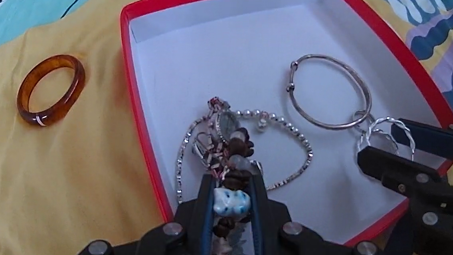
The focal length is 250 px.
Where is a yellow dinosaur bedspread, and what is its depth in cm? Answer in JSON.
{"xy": [37, 208], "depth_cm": 12.0}
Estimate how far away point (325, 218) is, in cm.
12.9
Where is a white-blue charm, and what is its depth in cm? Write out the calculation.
Pixel: (232, 202)
Edges: (230, 217), (233, 190)
Apparent size = √((233 − 230)² + (217 − 190)²) = 27 px
Physical size ≈ 1.2 cm
Depth = focal length × physical size ÷ apparent size = 250 × 1.2 ÷ 27 = 11.1 cm
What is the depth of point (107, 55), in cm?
18.9
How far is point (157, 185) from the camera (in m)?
0.105
